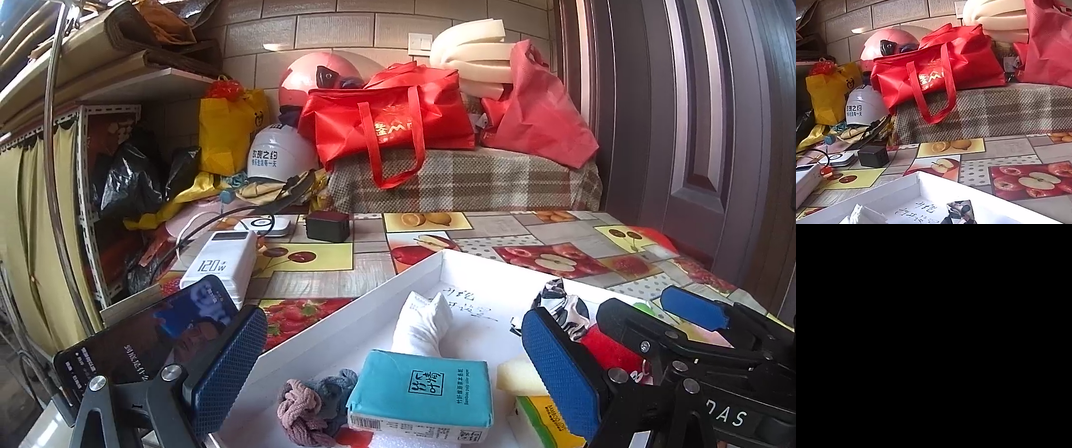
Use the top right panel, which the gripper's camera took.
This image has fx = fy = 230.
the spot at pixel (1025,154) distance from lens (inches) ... 18
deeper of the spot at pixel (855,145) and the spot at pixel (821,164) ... spot at pixel (855,145)
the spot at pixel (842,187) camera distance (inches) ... 16
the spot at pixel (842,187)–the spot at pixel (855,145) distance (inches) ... 16
